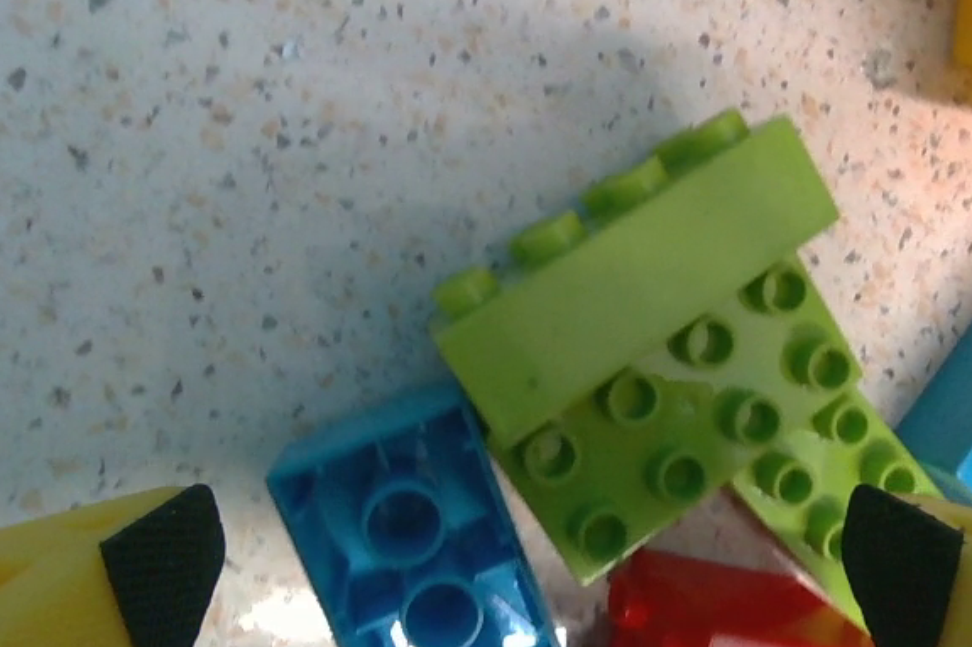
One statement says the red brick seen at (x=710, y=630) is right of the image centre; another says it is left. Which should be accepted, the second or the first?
the first
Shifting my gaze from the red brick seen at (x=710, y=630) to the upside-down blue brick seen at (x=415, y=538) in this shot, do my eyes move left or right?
left
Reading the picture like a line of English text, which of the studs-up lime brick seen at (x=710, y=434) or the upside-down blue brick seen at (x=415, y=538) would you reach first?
the upside-down blue brick
